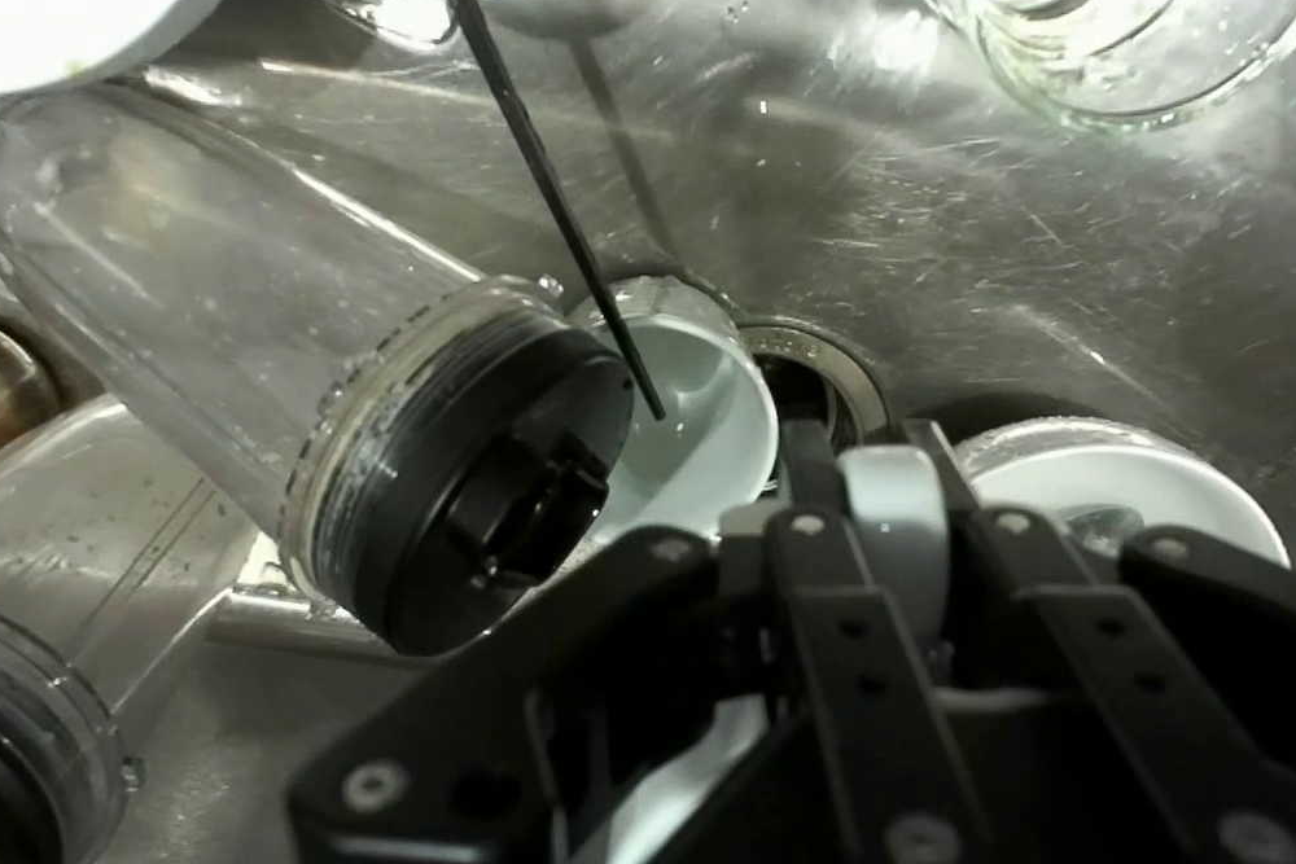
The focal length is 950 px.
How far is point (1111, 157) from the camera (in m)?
0.35
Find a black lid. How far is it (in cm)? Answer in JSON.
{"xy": [512, 428], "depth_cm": 22.4}
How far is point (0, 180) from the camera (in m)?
0.27
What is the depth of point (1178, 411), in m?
0.40
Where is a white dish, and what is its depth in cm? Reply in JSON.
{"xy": [17, 11], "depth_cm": 24.4}
